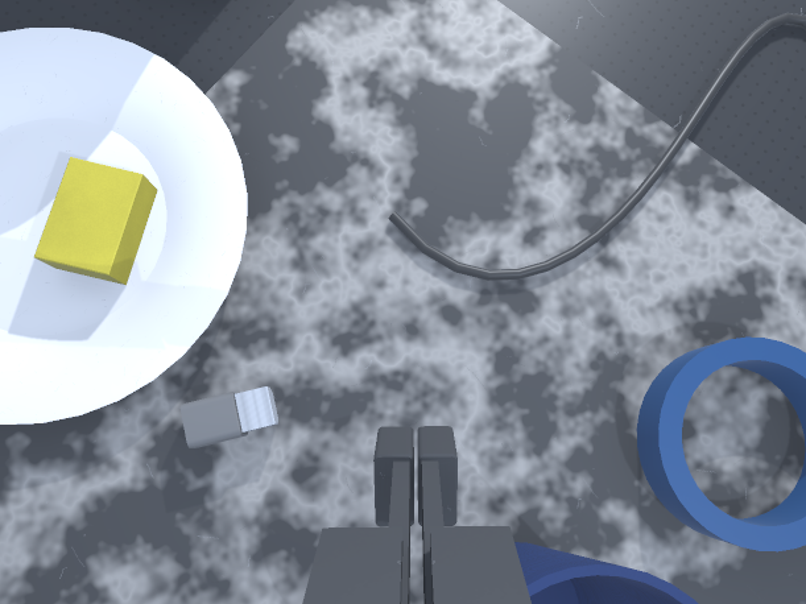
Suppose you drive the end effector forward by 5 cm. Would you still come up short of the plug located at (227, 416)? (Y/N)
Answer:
Y
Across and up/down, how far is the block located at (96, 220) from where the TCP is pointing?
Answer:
Left: 14.8 cm and up: 5.4 cm
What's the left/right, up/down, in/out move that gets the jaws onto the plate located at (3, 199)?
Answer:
Left: 20.5 cm, up: 6.3 cm and forward: 16.0 cm
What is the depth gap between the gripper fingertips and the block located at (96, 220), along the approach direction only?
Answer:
~13.7 cm
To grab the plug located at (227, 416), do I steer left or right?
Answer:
Left
